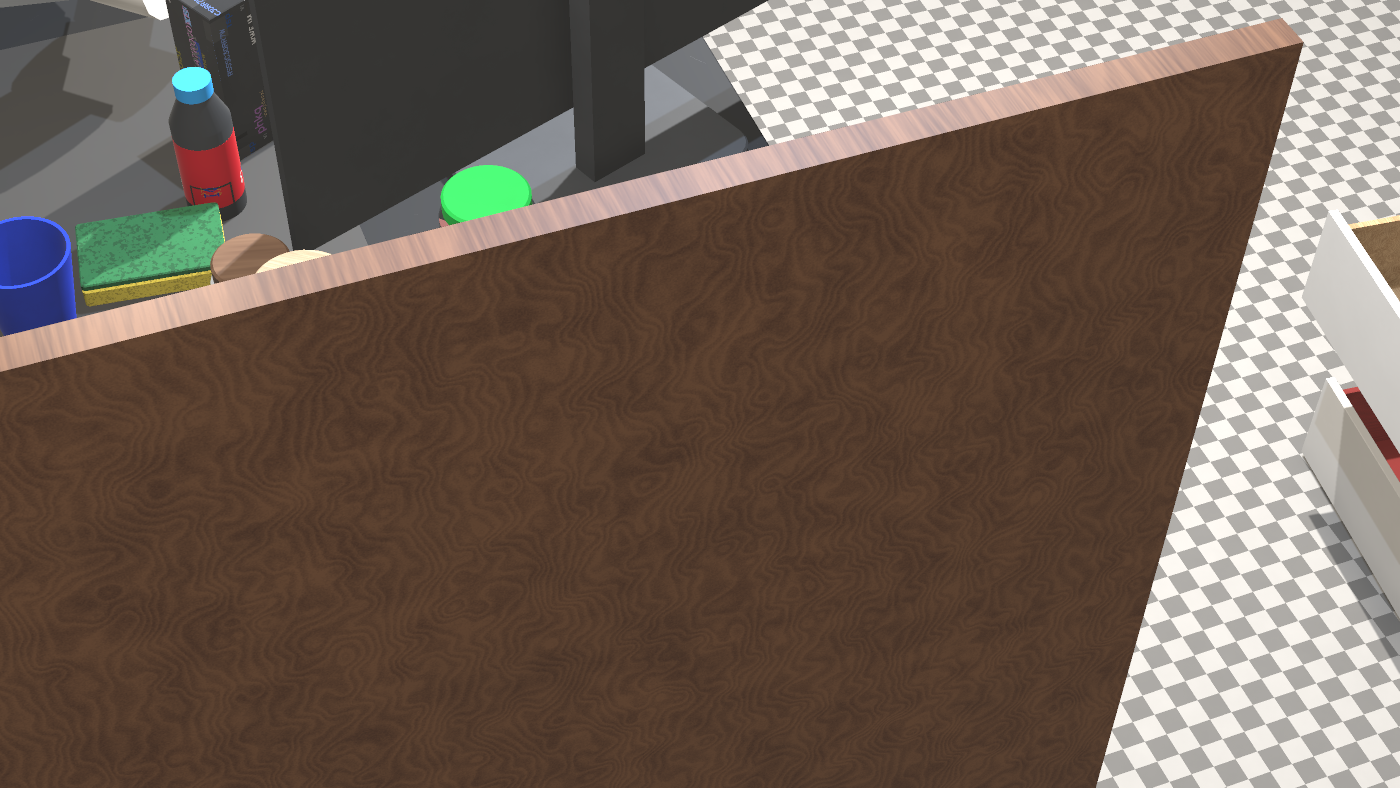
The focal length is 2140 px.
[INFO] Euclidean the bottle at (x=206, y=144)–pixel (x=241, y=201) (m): 0.08
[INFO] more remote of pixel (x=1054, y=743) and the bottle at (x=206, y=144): bottle at (x=206, y=144)
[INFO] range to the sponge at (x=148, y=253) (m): 1.70
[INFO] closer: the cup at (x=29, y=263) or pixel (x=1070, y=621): pixel (x=1070, y=621)
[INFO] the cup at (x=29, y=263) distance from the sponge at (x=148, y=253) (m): 0.09
